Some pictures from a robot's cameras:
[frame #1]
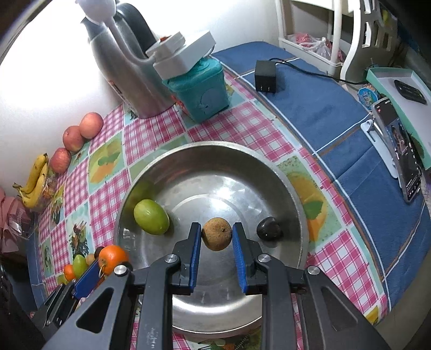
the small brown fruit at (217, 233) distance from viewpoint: 4.9 inches
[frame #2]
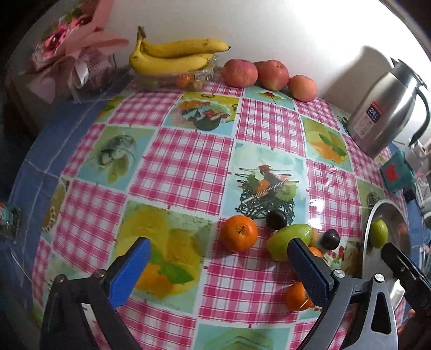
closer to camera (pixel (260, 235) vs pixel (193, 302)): Pixel (193, 302)
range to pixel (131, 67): 9.7 inches
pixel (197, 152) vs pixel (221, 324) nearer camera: Pixel (221, 324)
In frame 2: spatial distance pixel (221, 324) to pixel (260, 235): 4.7 inches
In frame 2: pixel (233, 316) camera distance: 5.8 inches
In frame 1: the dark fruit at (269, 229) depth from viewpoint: 6.4 inches
